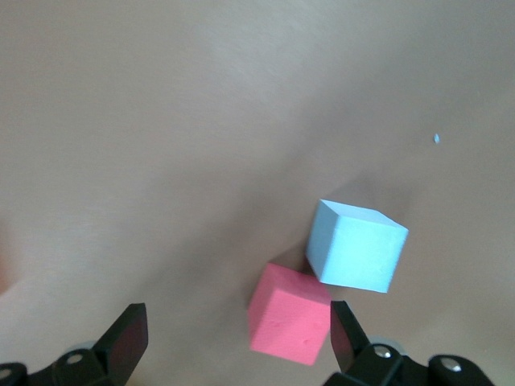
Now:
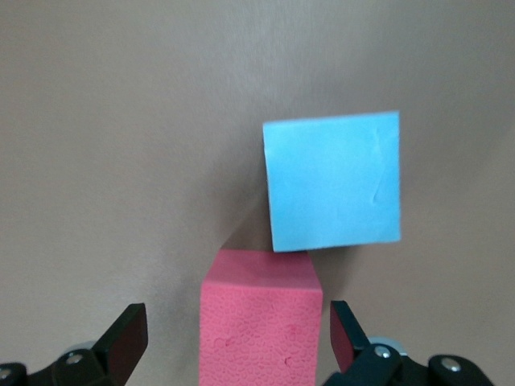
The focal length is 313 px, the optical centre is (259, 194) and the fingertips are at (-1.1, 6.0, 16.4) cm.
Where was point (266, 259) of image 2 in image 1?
[300, 277]
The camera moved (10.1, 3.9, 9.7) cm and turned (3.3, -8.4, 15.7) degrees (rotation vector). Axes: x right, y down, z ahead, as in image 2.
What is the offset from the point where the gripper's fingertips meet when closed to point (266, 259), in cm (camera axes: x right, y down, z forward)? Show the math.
Match in image 1: (300, 277)
Lens distortion: small
Without the rotation = (300, 277) rotated by (-3.3, 8.4, -15.7) degrees = (373, 278)
Parallax in x = 373 - 266 = 107 px
Pixels from centre = 373 - 259 = 114 px
Depth = (focal length * move right - pixels from centre * move ahead) / parallax = (313 * 10.1 - 114 * 9.7) / 107 = (3161.3 - 1105.8) / 107 = 2055.5 / 107 = 19.2 cm
Right of the camera = (x - centre x) * depth / focal length = (266 - 259) * 19.2 / 313 = 0.4 cm
Down from the camera = (y - centre y) * depth / focal length = (259 - 194) * 19.2 / 313 = 4.0 cm
Offset = (right, down, depth) - fingertips = (0.4, 4.0, 19.2) - (-1.1, 6.0, 16.4) = (1.5, -2.0, 2.8) cm
Is that point where the fingertips would close? no
